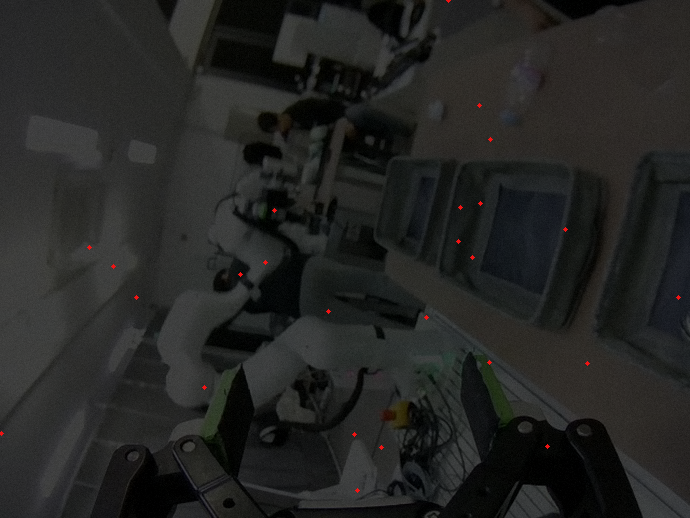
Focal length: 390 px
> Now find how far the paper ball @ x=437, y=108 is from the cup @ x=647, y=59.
roughly 60.7 cm
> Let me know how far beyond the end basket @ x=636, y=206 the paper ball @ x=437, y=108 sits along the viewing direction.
roughly 59.0 cm
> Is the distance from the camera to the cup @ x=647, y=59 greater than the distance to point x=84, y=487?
no
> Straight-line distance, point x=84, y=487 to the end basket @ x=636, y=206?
roughly 374.4 cm
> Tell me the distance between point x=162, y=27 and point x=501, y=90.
roughly 446.9 cm
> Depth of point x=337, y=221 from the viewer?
roughly 241.4 cm
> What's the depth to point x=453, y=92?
roughly 90.8 cm
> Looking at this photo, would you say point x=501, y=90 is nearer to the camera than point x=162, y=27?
yes
